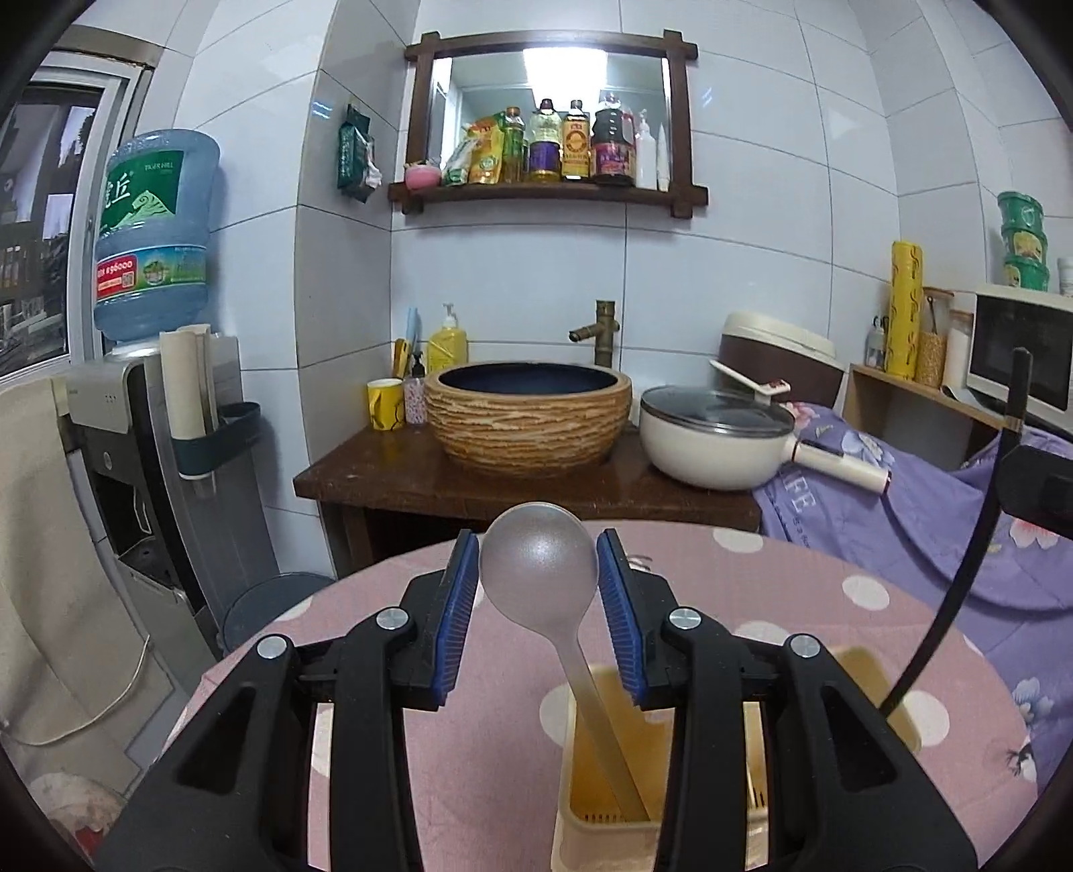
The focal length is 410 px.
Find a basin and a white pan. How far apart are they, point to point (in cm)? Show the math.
Basin: at (530, 416), depth ≈ 59.7 cm
White pan: at (718, 436), depth ≈ 56.8 cm
Offset in the image plane ≈ 27.9 cm
Depth offset = 59.7 - 56.8 = 2.9 cm
Straight-line distance = √(offset in the image plane² + depth offset²) = √(27.9² + 2.9²) = 28.1 cm
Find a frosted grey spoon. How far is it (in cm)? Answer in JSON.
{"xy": [540, 563], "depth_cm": 12.0}
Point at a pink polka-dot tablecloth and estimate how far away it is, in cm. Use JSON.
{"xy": [469, 771], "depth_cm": 20.8}
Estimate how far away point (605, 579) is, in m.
0.104
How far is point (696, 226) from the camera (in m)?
0.867
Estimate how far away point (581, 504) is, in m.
0.591
